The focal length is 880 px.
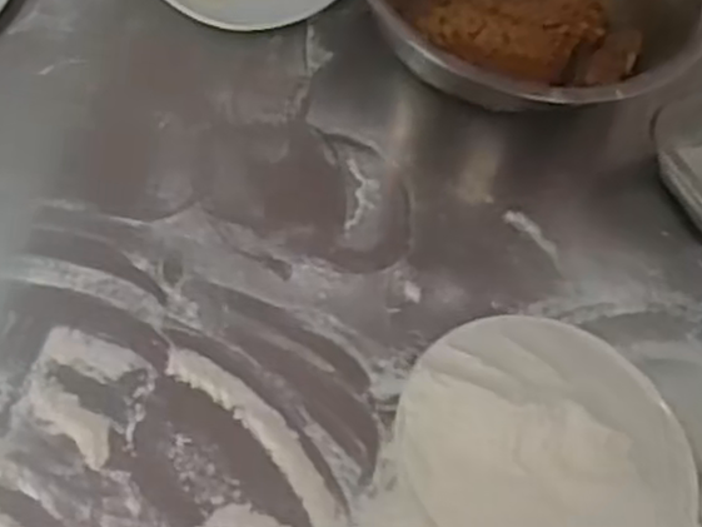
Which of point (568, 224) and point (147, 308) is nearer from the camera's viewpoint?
point (147, 308)

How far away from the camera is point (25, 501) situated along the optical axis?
509 millimetres

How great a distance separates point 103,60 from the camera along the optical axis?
0.676 metres

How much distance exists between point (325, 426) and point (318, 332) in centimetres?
6.7

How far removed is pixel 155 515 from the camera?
52.9 cm

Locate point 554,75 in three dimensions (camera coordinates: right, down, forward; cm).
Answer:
(14.7, -14.1, 70.4)

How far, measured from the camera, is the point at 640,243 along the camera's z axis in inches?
28.67

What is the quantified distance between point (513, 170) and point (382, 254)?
0.691 ft

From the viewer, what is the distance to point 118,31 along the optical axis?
0.691m

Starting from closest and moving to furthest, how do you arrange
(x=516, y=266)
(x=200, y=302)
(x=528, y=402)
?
(x=528, y=402) → (x=200, y=302) → (x=516, y=266)

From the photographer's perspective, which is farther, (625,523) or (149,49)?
(149,49)

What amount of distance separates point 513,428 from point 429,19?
31.6 cm

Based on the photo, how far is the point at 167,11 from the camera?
2.342ft

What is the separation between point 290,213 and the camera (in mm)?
658

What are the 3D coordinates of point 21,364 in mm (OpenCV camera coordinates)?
(-214, 67, 545)

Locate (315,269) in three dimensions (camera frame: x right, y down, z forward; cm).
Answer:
(-2.7, 0.4, 63.8)

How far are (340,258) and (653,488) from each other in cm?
24.2

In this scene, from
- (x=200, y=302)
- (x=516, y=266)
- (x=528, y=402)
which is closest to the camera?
(x=528, y=402)

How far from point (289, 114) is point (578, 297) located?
0.254 m

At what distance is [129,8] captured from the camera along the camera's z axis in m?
0.705

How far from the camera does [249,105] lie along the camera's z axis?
2.282 feet

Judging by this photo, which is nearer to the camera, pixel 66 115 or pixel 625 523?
pixel 625 523

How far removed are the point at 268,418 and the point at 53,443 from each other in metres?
0.141
